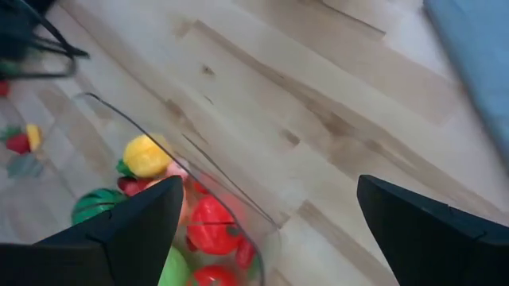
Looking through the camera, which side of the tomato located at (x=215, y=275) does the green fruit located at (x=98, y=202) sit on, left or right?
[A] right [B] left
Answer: [B] left
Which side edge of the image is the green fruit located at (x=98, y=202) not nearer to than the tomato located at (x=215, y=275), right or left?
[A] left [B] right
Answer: [B] right
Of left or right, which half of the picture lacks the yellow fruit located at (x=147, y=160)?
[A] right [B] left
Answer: [A] right
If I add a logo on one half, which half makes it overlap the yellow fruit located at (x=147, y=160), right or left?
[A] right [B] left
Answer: [B] left
